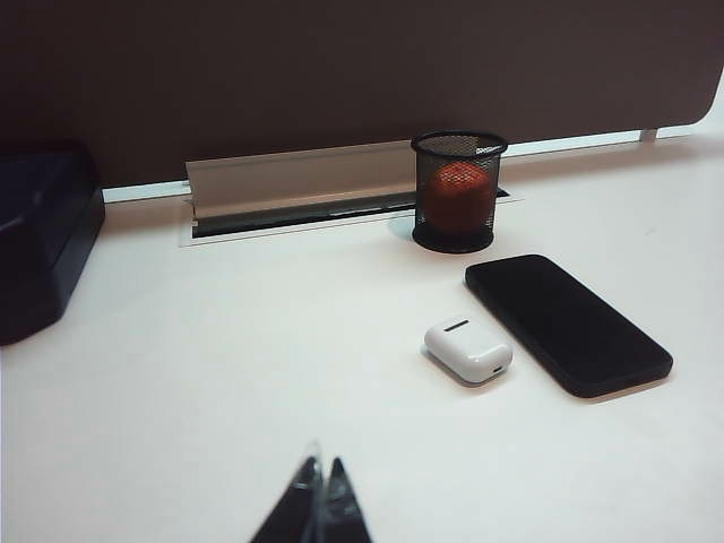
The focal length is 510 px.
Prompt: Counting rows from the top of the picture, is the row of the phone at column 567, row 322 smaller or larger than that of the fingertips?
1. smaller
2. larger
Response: 1.

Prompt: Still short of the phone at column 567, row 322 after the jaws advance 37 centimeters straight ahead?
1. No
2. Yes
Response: 1.

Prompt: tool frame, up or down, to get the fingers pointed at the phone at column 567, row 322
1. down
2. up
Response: 1.

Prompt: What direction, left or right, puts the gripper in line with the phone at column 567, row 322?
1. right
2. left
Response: 1.

